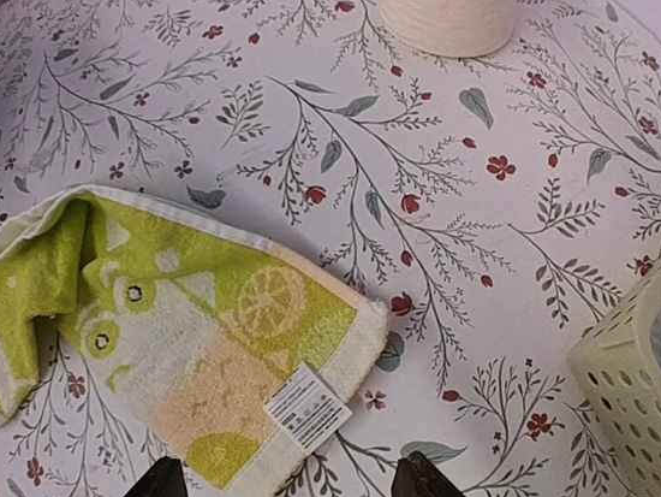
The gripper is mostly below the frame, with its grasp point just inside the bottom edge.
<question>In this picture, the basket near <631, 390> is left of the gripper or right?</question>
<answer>Right</answer>
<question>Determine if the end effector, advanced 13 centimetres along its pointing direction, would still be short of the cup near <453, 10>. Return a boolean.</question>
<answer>True</answer>
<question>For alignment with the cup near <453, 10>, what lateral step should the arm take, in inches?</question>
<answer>3.9 inches right</answer>
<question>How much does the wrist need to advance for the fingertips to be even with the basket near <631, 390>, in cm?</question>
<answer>Around 2.2 centimetres</answer>
